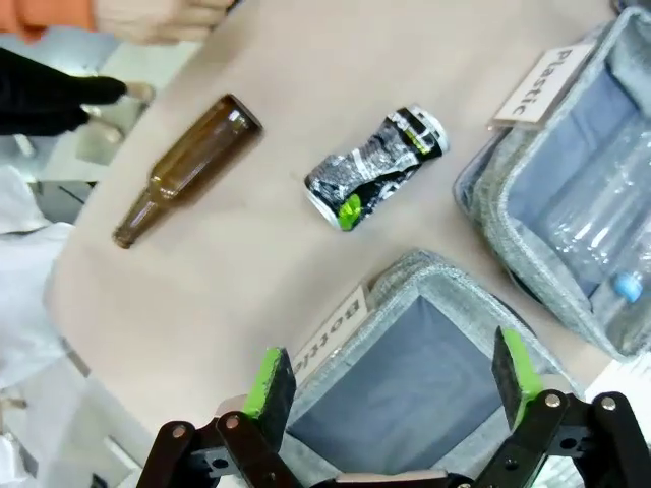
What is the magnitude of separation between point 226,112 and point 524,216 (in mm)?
295

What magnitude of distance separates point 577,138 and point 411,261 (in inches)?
8.82

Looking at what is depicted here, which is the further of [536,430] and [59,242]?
[59,242]

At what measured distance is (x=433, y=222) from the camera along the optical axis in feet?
1.121

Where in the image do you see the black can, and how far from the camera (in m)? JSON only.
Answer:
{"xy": [376, 168], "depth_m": 0.306}

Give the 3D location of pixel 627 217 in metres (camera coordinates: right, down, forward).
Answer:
(0.328, -0.035, 0.304)

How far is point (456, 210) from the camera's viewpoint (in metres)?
0.338

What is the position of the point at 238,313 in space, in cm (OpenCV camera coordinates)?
(-9.1, 6.7, 37.7)

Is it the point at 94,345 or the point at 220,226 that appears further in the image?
the point at 94,345

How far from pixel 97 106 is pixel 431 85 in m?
1.307

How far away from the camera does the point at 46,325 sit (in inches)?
17.32

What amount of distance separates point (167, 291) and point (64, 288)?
17.7 cm

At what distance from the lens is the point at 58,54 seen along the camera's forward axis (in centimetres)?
127.5

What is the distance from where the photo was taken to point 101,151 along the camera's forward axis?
1222 millimetres

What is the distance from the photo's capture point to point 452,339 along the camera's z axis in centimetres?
33.9

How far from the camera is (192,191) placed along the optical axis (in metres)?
0.341

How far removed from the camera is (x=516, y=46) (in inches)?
12.22

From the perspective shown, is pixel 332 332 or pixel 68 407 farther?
pixel 68 407
